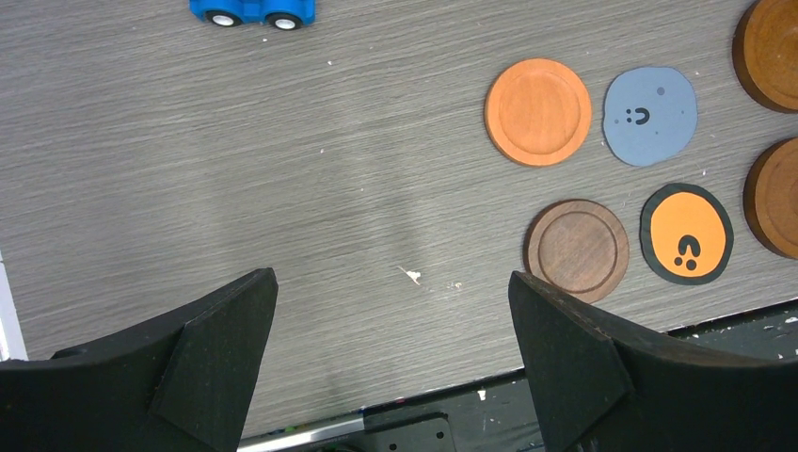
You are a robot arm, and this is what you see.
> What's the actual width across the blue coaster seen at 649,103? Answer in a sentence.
Measured across, the blue coaster seen at 649,103 comes to 8.2 cm.
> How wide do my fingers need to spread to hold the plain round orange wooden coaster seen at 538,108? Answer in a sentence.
The plain round orange wooden coaster seen at 538,108 measures 9.1 cm across.
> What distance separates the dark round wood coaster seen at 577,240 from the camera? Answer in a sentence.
The estimated depth of the dark round wood coaster seen at 577,240 from the camera is 34.1 cm.
